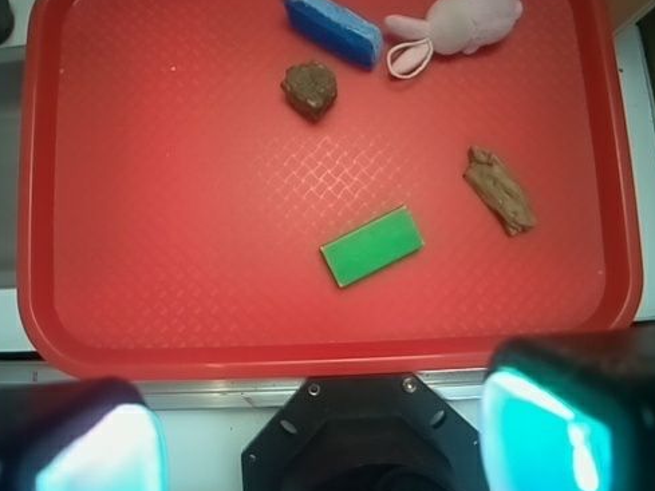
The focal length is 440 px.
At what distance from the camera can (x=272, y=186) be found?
0.298m

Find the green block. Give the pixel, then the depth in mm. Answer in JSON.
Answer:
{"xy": [374, 246], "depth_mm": 289}

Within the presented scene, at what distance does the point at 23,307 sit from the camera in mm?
276

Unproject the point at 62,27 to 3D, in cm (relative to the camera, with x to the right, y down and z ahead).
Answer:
(-19.2, -15.8, 30.5)

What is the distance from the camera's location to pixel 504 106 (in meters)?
0.309

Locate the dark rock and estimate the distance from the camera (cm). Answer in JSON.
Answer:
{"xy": [310, 90], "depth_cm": 27.9}

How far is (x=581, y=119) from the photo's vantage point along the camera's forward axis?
1.021 ft

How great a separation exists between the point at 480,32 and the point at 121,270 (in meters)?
0.289

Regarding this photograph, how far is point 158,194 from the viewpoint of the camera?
295 mm

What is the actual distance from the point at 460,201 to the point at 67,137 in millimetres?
275

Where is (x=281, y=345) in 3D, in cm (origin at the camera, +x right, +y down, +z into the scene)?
(-3.0, 6.6, 28.9)

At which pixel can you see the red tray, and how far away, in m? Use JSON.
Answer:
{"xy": [189, 324], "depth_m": 0.288}

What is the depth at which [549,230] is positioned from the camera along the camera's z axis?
0.993ft

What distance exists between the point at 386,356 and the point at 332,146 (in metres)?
0.143

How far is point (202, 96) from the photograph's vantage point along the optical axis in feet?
0.990

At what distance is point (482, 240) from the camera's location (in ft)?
0.984

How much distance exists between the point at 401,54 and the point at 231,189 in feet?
0.489
